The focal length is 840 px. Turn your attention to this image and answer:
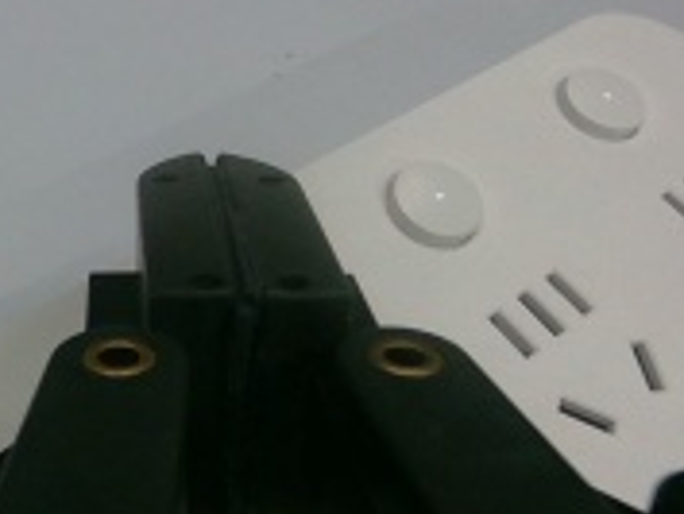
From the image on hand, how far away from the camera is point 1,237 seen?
14.8 cm

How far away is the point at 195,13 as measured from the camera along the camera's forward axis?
196 millimetres

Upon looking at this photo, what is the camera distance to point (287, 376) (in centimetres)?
8.4

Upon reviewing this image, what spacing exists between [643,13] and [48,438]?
0.706 ft

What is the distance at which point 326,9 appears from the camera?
0.209 metres

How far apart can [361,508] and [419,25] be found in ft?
0.527

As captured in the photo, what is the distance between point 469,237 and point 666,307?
3.1 cm

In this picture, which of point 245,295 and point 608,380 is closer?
point 245,295

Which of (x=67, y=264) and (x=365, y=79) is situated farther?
(x=365, y=79)

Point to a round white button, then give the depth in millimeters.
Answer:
[434,199], 135 millimeters

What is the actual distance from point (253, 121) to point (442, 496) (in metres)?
0.130

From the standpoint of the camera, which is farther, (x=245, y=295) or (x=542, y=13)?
(x=542, y=13)

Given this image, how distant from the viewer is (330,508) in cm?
8.3

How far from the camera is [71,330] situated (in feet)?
0.342

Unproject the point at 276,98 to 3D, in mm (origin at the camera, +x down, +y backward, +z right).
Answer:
(-35, -187, -15)

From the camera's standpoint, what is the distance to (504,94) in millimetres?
156

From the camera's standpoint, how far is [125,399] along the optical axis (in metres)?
0.069

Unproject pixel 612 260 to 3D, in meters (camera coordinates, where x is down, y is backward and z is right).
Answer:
(0.001, -0.141, 0.040)
